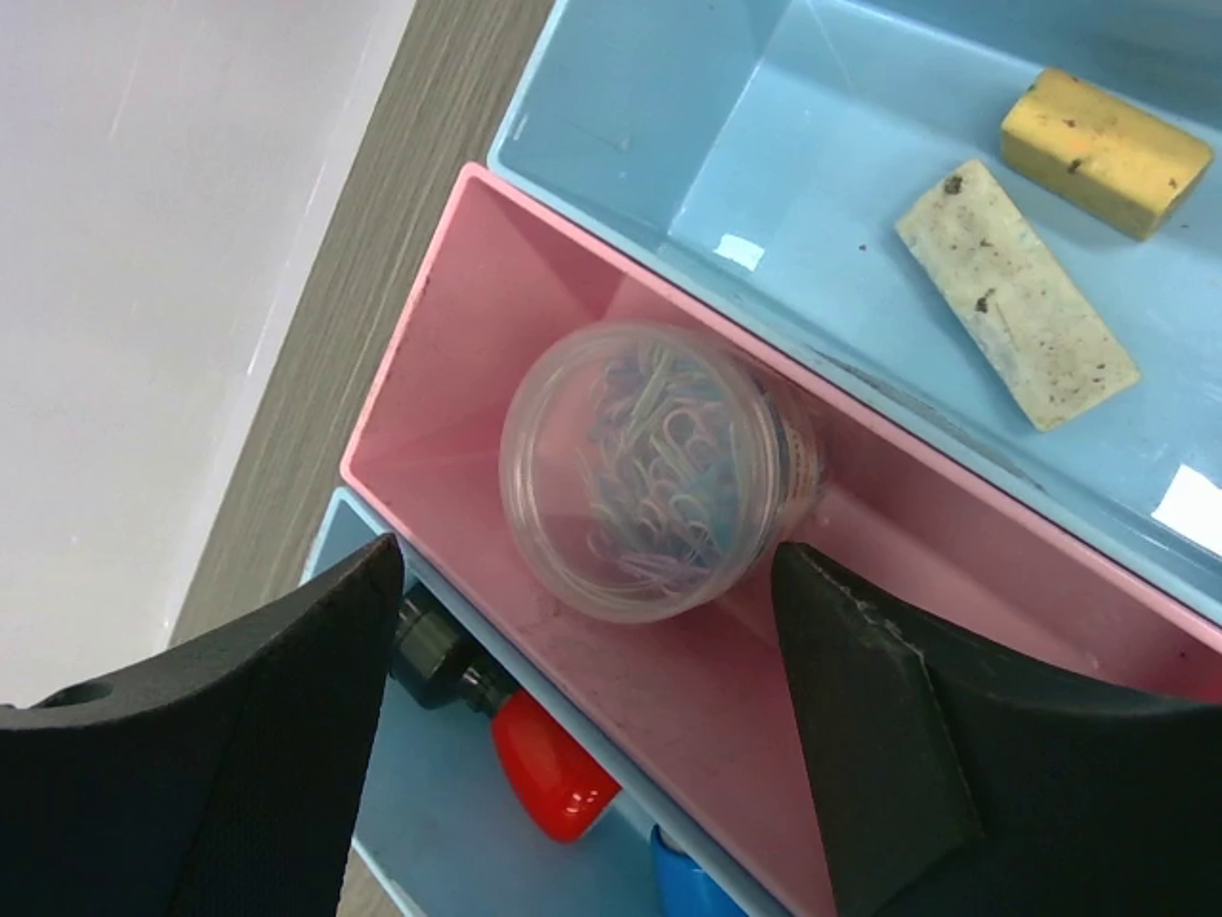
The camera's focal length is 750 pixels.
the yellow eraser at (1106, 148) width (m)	0.021
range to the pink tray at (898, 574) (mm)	173
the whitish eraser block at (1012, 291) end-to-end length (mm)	54
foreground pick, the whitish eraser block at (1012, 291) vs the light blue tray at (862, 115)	whitish eraser block
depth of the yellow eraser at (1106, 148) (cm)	13.0
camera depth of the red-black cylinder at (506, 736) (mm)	199
